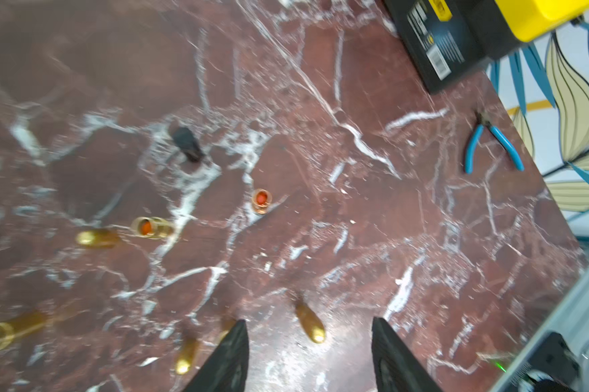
Q1. side-to-side offset of the gold lipstick at <147, 226> from fingertips
Measure in cm. A rough figure will do. Return JSON. Use signs: + is right.
A1. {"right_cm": -14}

Q2. how far do I still have to push forward to be even with the copper lipstick at <261, 201>
Measure in cm. A rough figure will do. Return JSON.
A2. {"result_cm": 13}

Q3. Say how far the tool tip is from the black cap at <187, 143>. Measure in cm. A rough figure will do. Return JSON.
A3. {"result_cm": 21}

Q4. Horizontal alignment with the copper lipstick at <261, 201> requires moving which way, left or right? Return JSON.
A4. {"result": "left"}

Q5. Along the approach axis only, how far from the fingertips to the gold lipstick at <147, 226> (cm)? A rough figure will do. Return JSON.
A5. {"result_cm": 10}

